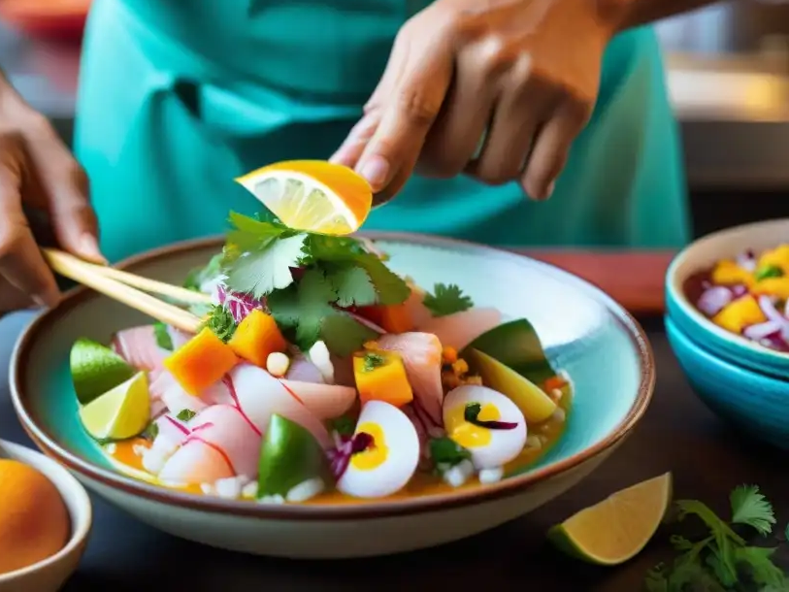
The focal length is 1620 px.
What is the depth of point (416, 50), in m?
0.85
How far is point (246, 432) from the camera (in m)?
0.72
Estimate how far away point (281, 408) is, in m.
0.72
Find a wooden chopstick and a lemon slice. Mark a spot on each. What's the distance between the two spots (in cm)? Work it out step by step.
Wooden chopstick: pixel (119, 290), depth ≈ 81.8 cm
Lemon slice: pixel (312, 195), depth ≈ 79.2 cm
Difference across the image ≈ 10.8 cm
Depth difference = 81.8 - 79.2 = 2.6 cm
Total distance = √(difference across the image² + depth difference²) = √(10.8² + 2.6²) = 11.1 cm
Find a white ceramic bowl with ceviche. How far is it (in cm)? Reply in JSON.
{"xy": [328, 380], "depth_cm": 74.1}
